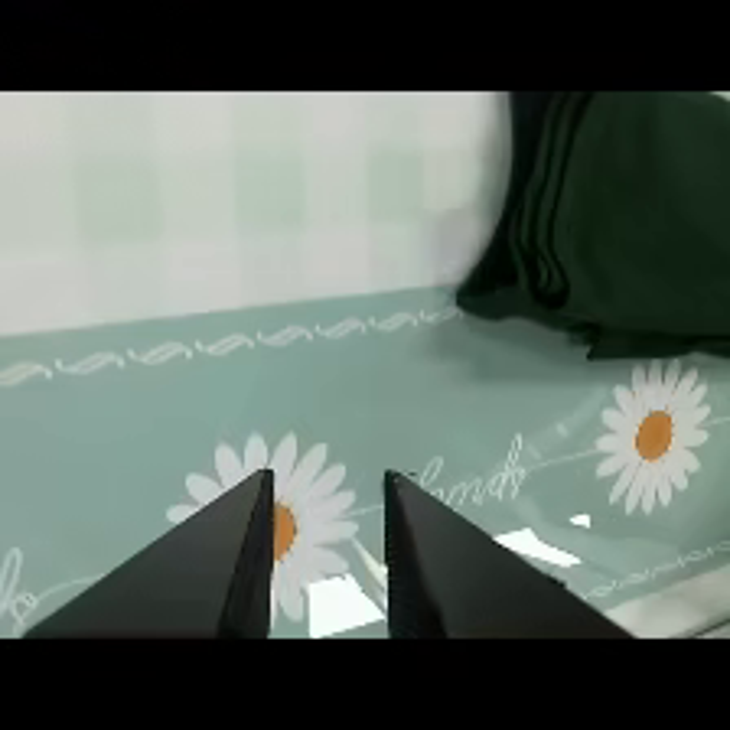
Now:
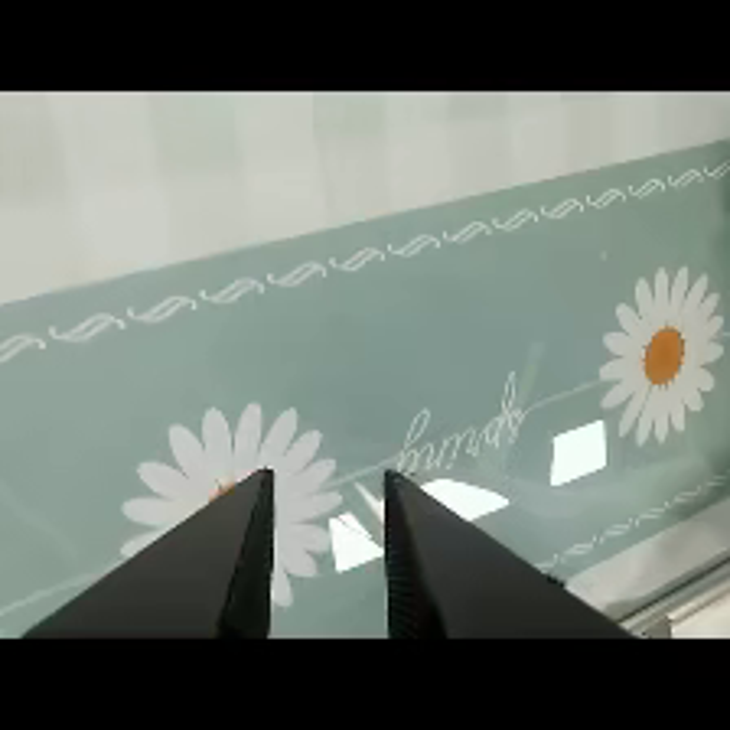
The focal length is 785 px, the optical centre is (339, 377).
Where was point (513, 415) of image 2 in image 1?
[516, 472]
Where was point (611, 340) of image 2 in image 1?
[608, 416]
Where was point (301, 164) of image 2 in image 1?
[354, 235]
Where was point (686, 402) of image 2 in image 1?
[672, 480]
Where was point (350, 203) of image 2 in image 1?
[391, 272]
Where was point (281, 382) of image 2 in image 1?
[317, 419]
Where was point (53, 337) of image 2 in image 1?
[132, 358]
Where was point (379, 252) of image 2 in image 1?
[412, 317]
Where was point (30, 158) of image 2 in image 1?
[137, 208]
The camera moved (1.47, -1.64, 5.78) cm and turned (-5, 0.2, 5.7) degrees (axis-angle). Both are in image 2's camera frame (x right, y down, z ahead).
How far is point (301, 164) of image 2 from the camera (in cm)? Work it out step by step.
Match in image 1: (354, 235)
Lens distortion: small
Without the rotation = (354, 235) rotated by (5, -0.2, -5.7) degrees = (334, 162)
Disparity in x = 334 - 301 = 33 px
Pixels from centre = 334 - 339 = -5 px
Depth = (focal length * move right - pixels from centre * move ahead) / disparity = (785 * 1.47 - (-5) * 5.78) / 33 = (1153.95 - (-28.9)) / 33 = 1182.85 / 33 = 35.8 cm
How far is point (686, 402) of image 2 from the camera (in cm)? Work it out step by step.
Match in image 1: (672, 480)
Lens distortion: small
Without the rotation = (672, 480) rotated by (5, -0.2, -5.7) degrees = (672, 378)
Disparity in y = 378 - 402 = -24 px
Pixels from centre = 378 - 377 = 1 px
Depth = (focal length * move down - pixels from centre * move ahead) / disparity = (785 * (-1.64) - 1 * 5.78) / (-24) = (-1287.4 - 5.78) / (-24) = -1293.18 / (-24) = 53.9 cm
